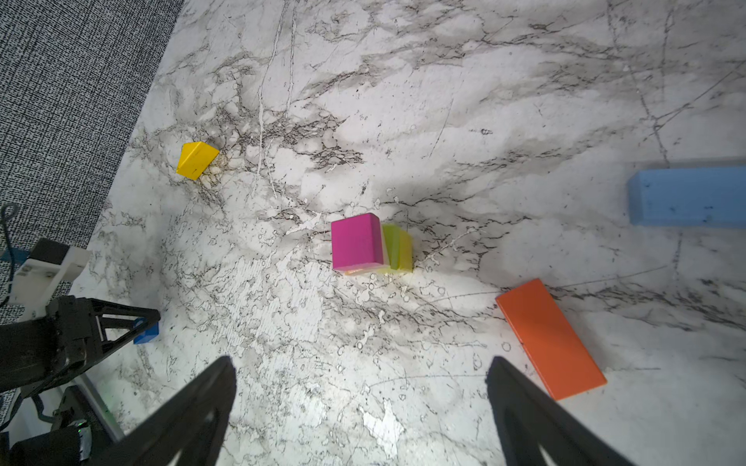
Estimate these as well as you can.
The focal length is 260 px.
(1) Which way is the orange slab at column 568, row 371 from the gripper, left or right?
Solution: right
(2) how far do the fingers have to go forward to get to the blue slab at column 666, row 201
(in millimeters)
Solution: 74 mm
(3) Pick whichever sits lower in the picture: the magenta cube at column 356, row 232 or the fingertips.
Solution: the fingertips
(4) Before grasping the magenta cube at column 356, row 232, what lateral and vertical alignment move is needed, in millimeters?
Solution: left: 2 mm, up: 10 mm
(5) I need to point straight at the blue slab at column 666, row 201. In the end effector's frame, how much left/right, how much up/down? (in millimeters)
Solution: right: 174 mm, up: 32 mm
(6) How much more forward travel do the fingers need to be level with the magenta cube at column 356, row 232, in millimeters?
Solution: 81 mm
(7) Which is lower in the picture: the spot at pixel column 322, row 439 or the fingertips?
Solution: the spot at pixel column 322, row 439
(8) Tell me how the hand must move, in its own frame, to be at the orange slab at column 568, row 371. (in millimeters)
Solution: right: 120 mm, down: 51 mm, forward: 35 mm
